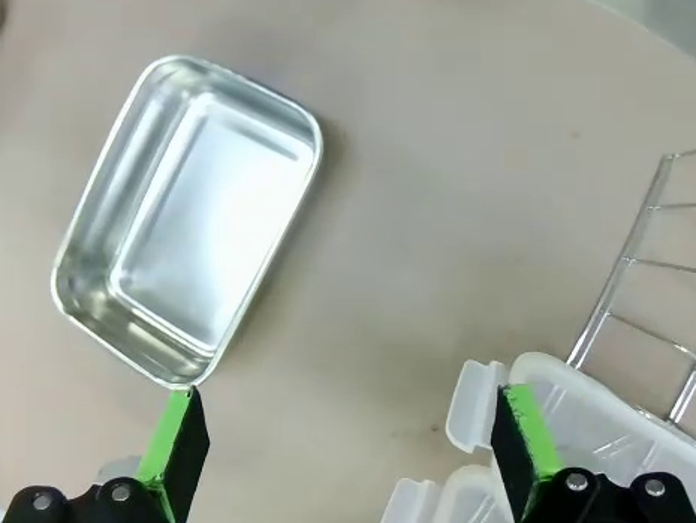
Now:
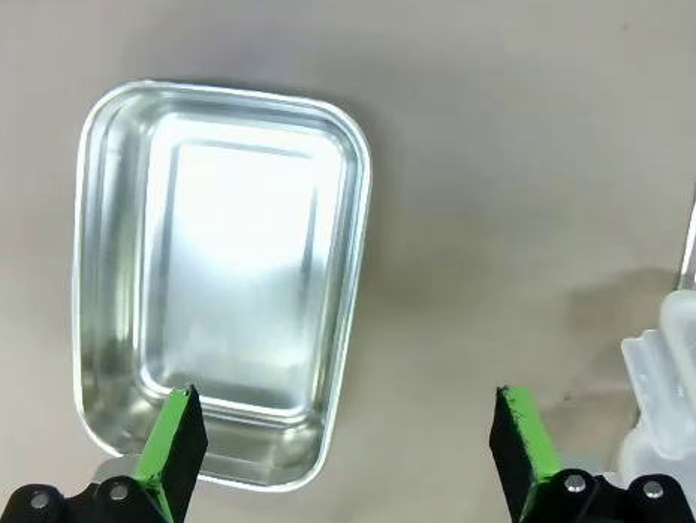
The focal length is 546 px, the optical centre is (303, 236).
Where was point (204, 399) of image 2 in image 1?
[149, 316]
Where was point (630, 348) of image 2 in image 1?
[468, 373]
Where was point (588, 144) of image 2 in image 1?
[510, 217]
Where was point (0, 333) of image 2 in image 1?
[23, 214]
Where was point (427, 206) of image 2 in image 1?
[364, 222]
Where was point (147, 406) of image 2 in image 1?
[103, 297]
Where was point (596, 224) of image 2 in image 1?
[496, 283]
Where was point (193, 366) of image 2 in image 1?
[152, 286]
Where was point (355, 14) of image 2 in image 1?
[363, 64]
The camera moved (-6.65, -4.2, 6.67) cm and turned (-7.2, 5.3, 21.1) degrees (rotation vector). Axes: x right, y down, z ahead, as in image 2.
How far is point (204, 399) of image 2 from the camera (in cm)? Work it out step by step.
Same point in image 1: (149, 316)
Lens distortion: small
With the camera's turn undone = (149, 316) rotated by (7.2, -5.3, -21.1) degrees = (125, 309)
Parallax in y = 309 − 399 = -90 px
Pixels from centre = 309 − 236 = 73 px
Depth = (focal length × move down − pixels from centre × move ahead) ÷ parallax = (546 × (-4.2) − 73 × 6.67) ÷ (-90) = (-2293.2 − 486.91) ÷ (-90) = -2780.11 ÷ (-90) = 30.9 cm
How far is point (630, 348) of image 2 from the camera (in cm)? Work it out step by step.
Same point in image 1: (468, 373)
Lens distortion: too large to triangulate
Depth by eye ≈ 19.7 cm
